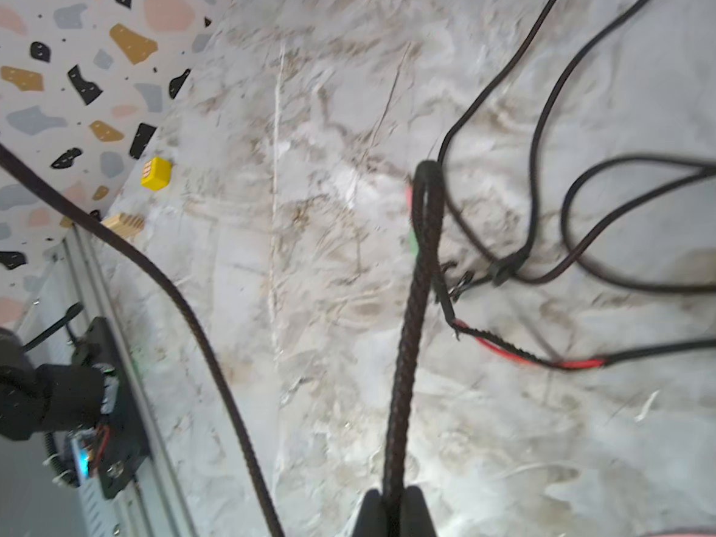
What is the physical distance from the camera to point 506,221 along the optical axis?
262 mm

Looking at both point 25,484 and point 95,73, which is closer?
point 25,484

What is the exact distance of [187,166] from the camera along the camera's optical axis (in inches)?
20.38

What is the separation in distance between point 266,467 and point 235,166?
28.7cm

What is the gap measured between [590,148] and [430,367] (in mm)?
164

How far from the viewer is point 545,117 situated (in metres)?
0.26

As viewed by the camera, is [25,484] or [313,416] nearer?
[313,416]

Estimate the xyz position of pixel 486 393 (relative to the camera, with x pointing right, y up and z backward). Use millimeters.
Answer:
(79, -71, -241)

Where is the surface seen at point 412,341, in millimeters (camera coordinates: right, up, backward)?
(14, -17, -99)

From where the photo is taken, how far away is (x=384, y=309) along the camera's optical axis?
0.981 feet

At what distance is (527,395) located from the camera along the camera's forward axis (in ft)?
0.75

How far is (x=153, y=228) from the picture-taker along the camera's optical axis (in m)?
0.53

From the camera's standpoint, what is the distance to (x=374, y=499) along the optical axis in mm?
86

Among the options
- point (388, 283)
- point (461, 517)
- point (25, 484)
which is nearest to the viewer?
point (461, 517)

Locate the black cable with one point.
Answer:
[406,357]

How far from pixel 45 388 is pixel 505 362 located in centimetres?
42.2

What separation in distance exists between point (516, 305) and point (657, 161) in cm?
10.9

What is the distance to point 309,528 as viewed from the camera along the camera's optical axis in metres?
0.29
